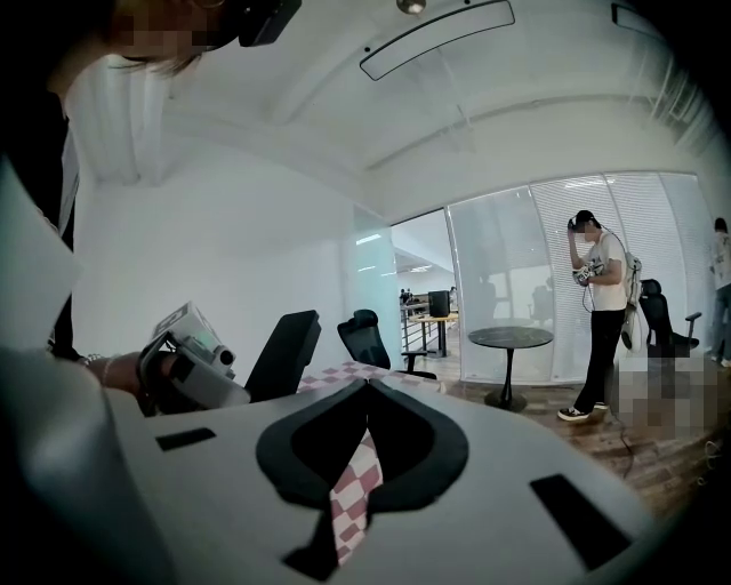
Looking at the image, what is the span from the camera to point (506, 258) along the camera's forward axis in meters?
1.695

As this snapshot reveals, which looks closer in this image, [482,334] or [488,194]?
[482,334]

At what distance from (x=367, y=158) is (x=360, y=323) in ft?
8.342

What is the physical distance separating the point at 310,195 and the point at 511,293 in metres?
2.486

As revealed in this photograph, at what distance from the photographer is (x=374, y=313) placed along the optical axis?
1.610 meters

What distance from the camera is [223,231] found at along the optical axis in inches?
39.82

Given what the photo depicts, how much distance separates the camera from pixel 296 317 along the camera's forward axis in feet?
0.506

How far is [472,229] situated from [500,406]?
2.018m

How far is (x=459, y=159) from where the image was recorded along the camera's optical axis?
1.818 m

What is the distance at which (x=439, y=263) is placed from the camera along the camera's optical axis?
3723mm

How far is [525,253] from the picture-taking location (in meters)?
1.545

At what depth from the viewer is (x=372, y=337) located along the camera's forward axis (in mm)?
1607

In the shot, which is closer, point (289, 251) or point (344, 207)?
point (289, 251)

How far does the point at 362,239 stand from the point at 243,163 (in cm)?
153.0

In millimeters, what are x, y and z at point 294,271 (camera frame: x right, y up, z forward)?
(-641, 203, 1445)

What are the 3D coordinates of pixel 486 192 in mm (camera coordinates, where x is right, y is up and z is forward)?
(1469, 1263, 1713)

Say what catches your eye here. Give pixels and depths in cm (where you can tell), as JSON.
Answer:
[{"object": "round table", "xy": [509, 337], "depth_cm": 124.9}, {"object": "handset", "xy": [283, 350], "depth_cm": 12.9}, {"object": "standing person", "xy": [600, 307]}]
